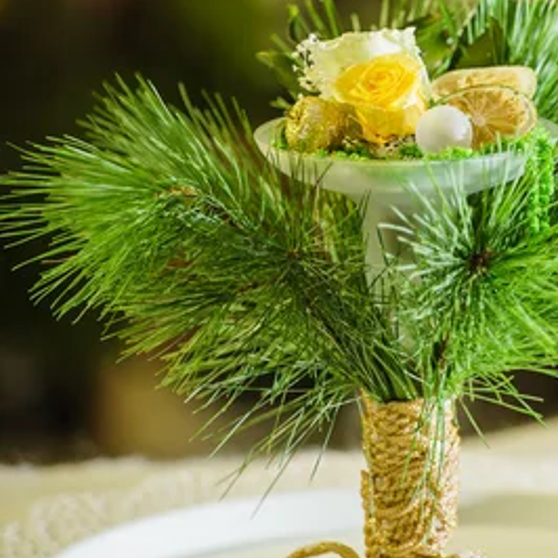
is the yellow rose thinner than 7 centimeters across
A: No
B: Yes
B
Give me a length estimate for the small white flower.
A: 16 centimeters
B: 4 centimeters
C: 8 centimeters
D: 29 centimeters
B
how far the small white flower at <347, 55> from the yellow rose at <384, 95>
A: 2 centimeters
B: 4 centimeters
A
